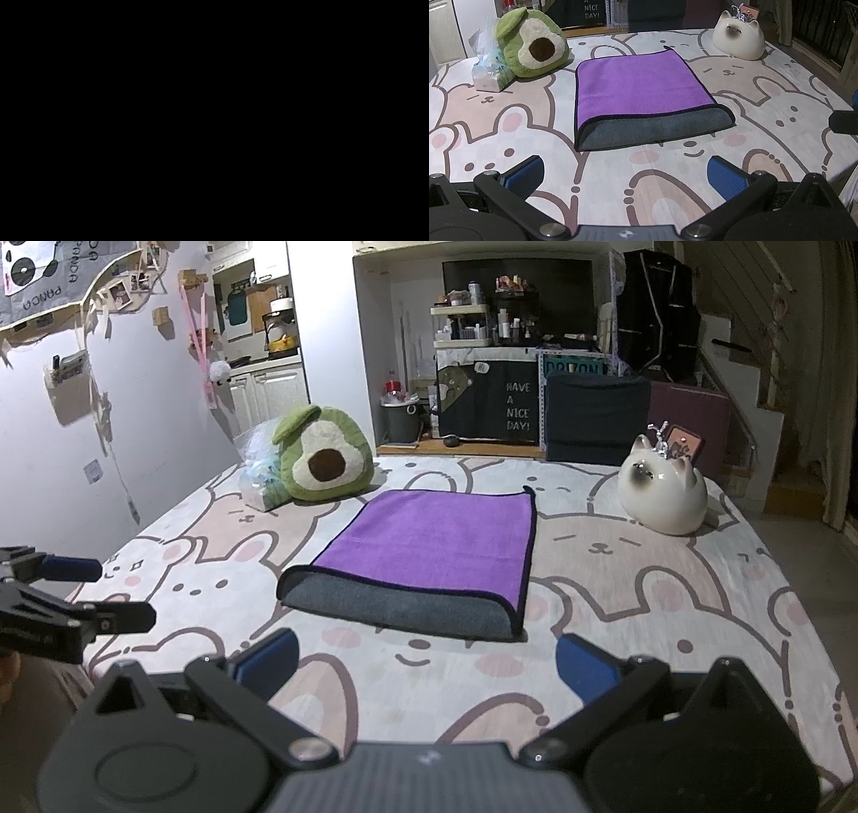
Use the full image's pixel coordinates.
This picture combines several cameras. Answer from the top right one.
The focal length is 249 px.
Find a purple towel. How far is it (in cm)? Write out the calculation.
Pixel: (639, 87)
Endpoints: (574, 108), (706, 89)
Span in pixels = sqrt((706 - 574)^2 + (108 - 89)^2) = 133 px
True span: about 29.7 cm
Depth = focal length * true span / span in pixels = 249 * 29.7 / 133 = 55.6 cm
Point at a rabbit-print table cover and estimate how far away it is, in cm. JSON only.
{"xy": [494, 123], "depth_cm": 46.9}
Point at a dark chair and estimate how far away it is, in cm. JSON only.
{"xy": [656, 3], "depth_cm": 138.4}
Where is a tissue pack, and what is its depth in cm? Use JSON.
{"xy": [489, 73], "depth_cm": 53.2}
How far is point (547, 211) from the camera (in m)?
0.313
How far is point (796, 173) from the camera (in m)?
0.341
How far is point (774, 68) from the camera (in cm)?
63.6
